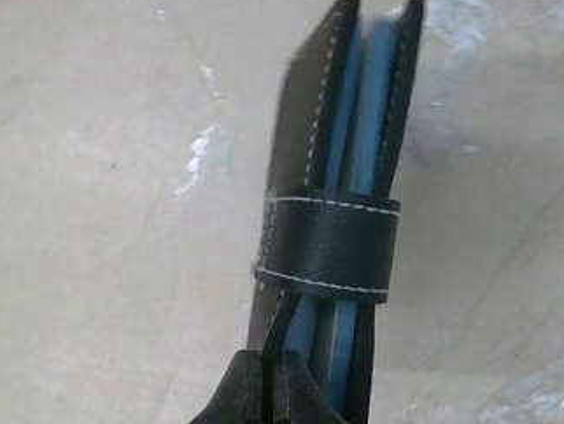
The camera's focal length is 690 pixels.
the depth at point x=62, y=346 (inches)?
The depth is 11.4in.
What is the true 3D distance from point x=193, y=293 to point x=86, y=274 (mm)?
Roughly 48mm.
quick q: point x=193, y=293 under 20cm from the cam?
No.
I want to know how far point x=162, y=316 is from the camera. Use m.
It's roughly 0.277m from the lens.
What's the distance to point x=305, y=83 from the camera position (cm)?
Somewhere near 15.5cm.
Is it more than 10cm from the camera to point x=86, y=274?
Yes.
